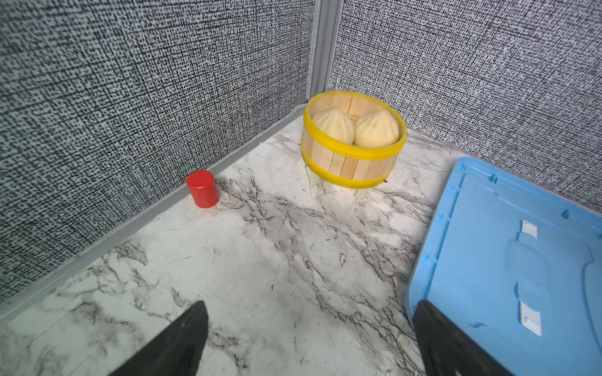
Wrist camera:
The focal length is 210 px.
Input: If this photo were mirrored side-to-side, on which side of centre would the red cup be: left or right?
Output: Right
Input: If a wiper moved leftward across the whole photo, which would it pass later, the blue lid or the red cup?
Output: The red cup
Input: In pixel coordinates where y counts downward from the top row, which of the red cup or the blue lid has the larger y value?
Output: The blue lid
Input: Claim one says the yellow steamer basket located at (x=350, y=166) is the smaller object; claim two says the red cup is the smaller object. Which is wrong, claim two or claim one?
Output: Claim one
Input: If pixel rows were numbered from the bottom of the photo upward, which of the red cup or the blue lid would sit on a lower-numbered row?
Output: The blue lid
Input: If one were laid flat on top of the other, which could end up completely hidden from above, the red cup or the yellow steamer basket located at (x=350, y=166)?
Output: The red cup
